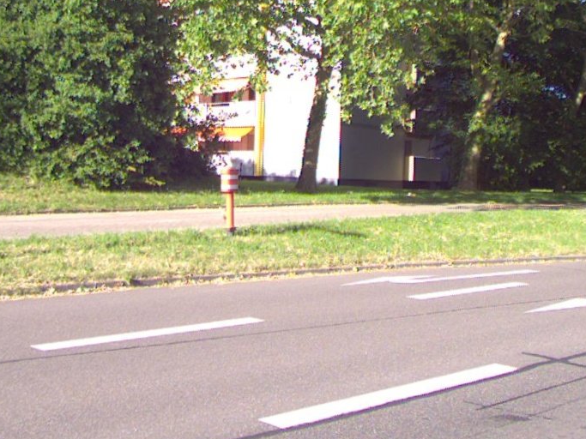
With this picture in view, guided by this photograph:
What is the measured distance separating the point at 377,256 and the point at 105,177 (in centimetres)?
903

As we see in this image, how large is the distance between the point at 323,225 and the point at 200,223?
254 cm

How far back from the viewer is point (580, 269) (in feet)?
52.8

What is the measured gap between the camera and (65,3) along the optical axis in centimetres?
2153

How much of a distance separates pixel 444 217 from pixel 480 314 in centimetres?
1049

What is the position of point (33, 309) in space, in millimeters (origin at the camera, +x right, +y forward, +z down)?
(-3002, 9589, 1006)

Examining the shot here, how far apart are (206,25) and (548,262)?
970 centimetres

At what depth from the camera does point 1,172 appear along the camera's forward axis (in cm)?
2039

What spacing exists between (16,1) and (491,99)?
21.5 metres

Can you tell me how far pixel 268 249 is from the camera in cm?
1466

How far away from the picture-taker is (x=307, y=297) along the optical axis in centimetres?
1124

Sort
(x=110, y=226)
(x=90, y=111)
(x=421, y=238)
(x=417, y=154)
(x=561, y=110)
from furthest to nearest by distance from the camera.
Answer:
1. (x=417, y=154)
2. (x=561, y=110)
3. (x=90, y=111)
4. (x=421, y=238)
5. (x=110, y=226)

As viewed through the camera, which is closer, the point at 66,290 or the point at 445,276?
the point at 66,290

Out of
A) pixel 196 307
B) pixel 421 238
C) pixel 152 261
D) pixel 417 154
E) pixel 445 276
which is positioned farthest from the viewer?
pixel 417 154

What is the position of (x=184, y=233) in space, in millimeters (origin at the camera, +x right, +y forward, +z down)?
(-1952, 15182, 243)

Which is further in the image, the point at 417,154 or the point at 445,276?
the point at 417,154

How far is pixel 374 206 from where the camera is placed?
2358 cm

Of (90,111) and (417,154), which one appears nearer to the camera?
(90,111)

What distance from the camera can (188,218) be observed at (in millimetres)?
18331

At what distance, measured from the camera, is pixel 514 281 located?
13.8m

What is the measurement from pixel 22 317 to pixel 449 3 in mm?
24274

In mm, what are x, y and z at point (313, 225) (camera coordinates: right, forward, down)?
(379, 17691, 106)

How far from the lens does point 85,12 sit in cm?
2271
